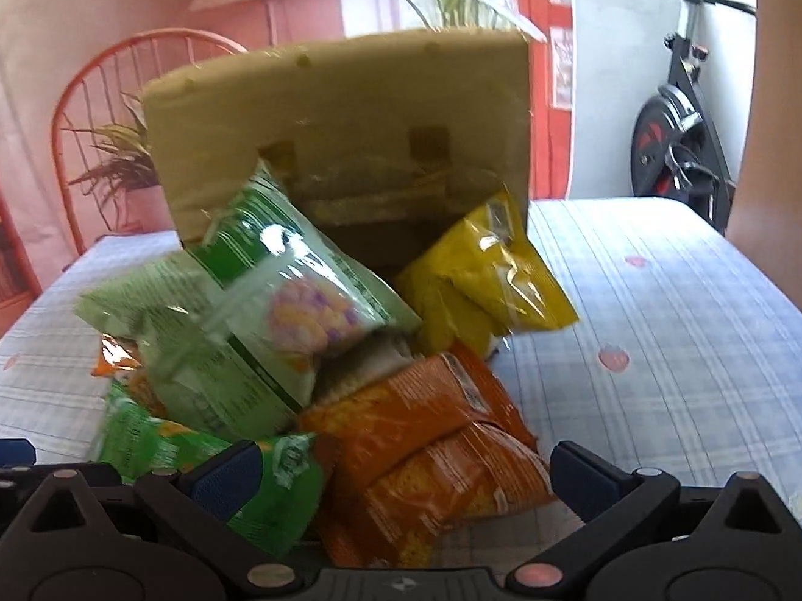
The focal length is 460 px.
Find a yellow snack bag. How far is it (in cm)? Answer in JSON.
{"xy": [484, 284], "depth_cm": 27.1}
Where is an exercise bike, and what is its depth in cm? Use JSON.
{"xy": [676, 151], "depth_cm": 84.4}
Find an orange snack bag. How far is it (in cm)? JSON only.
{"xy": [439, 451], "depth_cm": 19.5}
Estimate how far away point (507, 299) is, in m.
0.27
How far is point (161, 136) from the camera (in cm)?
29.7
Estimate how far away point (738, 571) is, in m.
0.05
